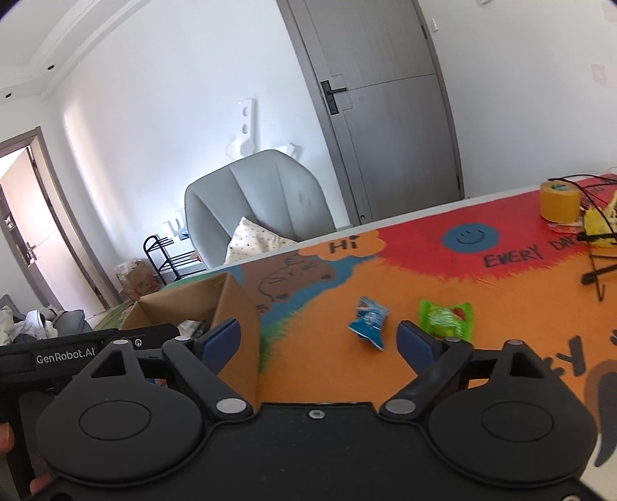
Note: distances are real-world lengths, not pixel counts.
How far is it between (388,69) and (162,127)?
1.633 m

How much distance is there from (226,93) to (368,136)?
3.275 feet

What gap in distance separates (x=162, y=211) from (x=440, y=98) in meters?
2.252

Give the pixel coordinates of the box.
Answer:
(235, 308)

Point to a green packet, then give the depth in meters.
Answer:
[447, 320], 0.258 meters

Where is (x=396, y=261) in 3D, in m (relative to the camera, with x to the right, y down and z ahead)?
(0.119, 0.010, 0.423)

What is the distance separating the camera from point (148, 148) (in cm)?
185.1

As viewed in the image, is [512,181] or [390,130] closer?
[512,181]

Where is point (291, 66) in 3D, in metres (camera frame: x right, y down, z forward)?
(-0.165, -1.197, 1.554)

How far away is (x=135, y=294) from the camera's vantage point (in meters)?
2.212

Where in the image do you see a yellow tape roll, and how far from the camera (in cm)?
[559,202], 33.2 cm

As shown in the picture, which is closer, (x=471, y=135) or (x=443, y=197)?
(x=471, y=135)

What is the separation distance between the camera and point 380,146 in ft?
5.858

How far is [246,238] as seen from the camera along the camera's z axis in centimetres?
90.3

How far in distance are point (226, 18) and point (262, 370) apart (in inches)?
82.27

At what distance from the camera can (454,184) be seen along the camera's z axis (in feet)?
6.126

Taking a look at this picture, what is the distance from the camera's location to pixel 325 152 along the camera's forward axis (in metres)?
1.833

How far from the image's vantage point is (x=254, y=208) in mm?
976

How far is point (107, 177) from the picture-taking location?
198.0 cm

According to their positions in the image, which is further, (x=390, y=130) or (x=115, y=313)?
(x=115, y=313)

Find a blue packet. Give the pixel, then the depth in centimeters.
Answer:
(368, 322), 29.1 centimeters
